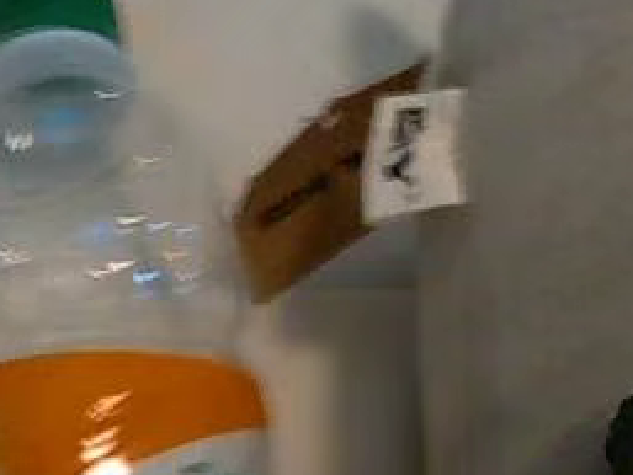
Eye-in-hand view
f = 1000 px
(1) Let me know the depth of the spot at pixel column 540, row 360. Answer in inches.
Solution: 4.9 in.
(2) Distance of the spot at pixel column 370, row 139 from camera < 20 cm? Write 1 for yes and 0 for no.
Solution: 1
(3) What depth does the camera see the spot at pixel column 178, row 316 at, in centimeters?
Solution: 18.1 cm.
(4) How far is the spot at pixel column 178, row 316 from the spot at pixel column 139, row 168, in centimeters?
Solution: 3.6 cm.
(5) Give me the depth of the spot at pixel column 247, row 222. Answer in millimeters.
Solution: 191 mm.
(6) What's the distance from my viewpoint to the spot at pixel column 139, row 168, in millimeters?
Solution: 200 mm.
